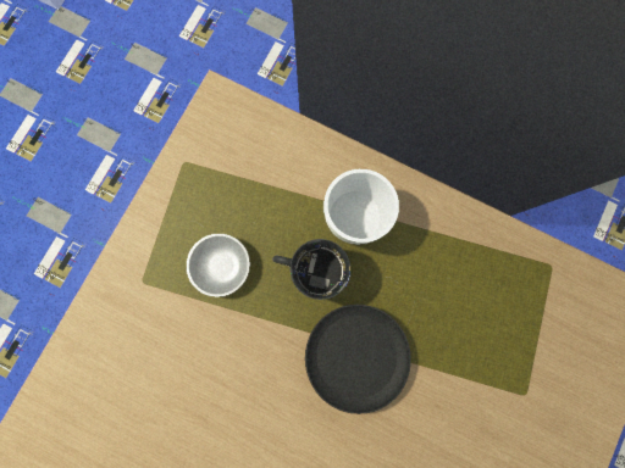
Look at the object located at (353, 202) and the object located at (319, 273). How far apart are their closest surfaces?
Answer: About 1.1 cm
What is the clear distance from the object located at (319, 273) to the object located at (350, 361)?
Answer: About 2.3 cm
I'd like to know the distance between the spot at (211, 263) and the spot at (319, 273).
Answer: About 16.3 cm
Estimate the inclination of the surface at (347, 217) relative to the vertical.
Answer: About 90°
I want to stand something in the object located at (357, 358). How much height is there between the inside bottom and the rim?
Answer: About 1.5 cm
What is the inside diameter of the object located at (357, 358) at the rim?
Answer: About 14.7 cm
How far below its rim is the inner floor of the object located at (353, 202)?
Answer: About 8.0 cm
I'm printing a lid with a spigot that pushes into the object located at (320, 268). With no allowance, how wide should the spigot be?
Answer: About 7.9 cm
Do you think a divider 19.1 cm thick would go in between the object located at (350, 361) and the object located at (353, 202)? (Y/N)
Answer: N
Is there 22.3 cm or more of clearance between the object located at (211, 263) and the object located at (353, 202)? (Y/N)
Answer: N
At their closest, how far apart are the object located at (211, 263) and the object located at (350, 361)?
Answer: About 12.1 cm
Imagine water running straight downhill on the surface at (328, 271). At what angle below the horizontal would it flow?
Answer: About 0°
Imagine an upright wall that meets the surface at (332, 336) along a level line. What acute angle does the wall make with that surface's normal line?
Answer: About 0°
